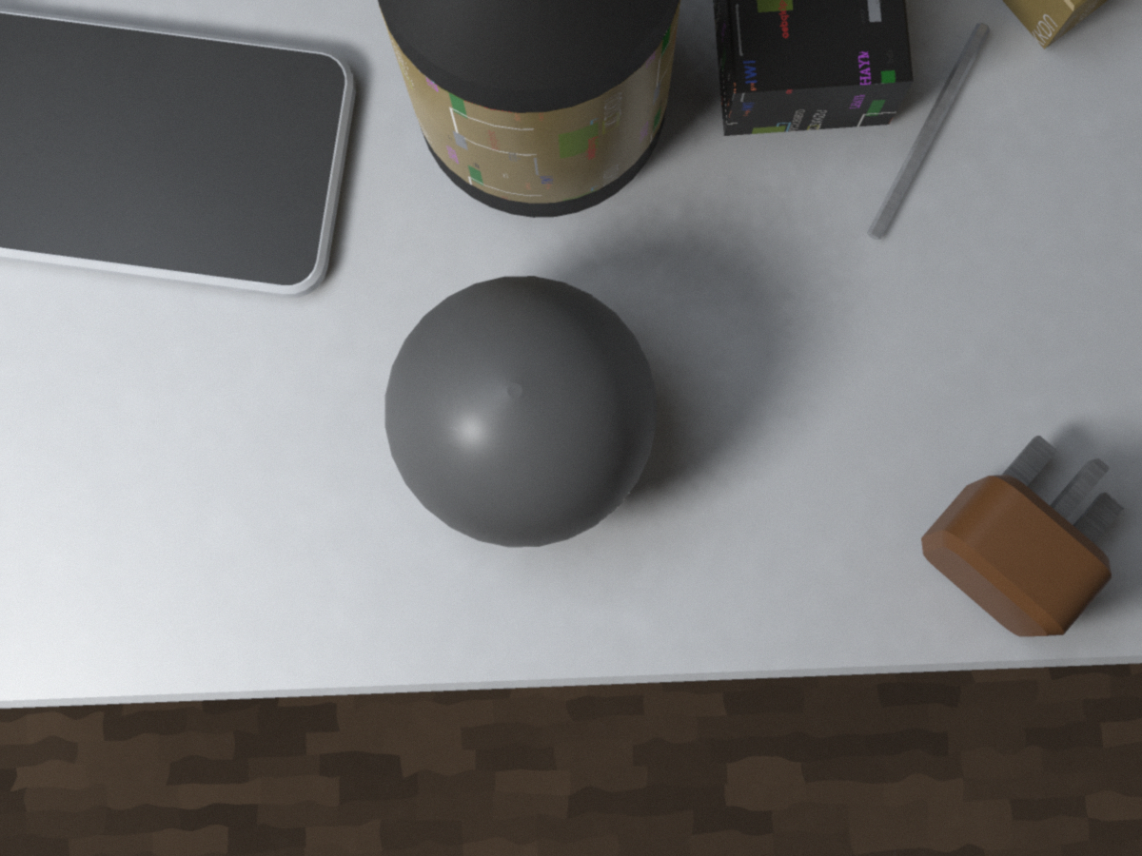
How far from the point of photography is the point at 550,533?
1.300 ft

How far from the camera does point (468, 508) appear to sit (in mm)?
389

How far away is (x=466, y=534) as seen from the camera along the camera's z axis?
0.403 meters

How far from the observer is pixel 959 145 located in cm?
45.2

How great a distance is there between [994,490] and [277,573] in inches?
7.26

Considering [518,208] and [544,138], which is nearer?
[544,138]

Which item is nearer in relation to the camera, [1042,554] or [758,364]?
[1042,554]

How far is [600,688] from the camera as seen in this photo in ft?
4.235

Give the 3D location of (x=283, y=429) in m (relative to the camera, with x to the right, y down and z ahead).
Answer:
(-0.077, 0.000, 0.445)

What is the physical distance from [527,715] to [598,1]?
1.000 metres

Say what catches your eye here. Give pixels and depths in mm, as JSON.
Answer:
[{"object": "ball", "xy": [521, 411], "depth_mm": 377}]

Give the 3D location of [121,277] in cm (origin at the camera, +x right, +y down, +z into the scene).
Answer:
(-12.1, -4.1, 45.1)

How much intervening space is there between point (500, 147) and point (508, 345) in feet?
0.157

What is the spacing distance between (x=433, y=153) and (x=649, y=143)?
5.8 centimetres

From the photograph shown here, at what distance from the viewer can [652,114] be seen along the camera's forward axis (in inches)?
16.25

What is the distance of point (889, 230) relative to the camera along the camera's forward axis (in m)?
0.449

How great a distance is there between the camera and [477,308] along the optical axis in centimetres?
38.9
